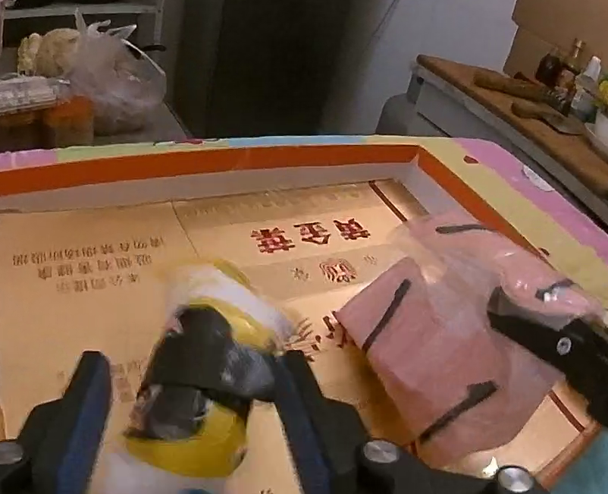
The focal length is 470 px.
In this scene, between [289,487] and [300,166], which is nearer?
[289,487]

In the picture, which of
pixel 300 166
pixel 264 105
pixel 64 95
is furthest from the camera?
pixel 264 105

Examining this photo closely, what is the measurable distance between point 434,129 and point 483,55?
643 millimetres

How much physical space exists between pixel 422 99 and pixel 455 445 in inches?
43.61

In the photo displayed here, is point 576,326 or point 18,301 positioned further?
point 18,301

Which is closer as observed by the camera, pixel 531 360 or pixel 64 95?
pixel 531 360

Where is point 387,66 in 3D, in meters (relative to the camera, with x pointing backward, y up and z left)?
(-1.903, 0.769, -0.388)

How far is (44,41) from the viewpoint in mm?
887

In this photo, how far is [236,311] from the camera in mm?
149

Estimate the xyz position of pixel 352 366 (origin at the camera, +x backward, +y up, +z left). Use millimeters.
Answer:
(-201, -52, -22)

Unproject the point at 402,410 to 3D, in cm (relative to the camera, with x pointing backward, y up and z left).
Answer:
(-17.0, -6.2, -4.0)

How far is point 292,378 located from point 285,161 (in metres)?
0.198

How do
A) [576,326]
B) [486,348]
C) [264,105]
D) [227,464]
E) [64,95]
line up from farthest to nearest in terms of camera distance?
[264,105] → [64,95] → [486,348] → [576,326] → [227,464]

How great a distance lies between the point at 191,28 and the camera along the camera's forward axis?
5.924 feet

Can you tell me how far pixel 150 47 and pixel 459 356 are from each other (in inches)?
72.16

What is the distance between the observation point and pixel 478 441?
15.1 centimetres

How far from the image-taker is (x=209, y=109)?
1.792 metres

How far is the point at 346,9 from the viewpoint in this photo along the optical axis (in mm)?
1769

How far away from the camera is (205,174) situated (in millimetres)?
257

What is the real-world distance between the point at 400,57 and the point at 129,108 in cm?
136.1

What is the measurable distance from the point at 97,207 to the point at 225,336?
13.3 centimetres

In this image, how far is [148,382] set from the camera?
0.421 ft

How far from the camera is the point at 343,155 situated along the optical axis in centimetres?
30.6
